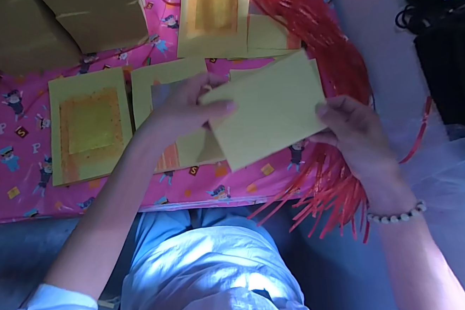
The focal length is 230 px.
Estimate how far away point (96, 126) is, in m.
0.462
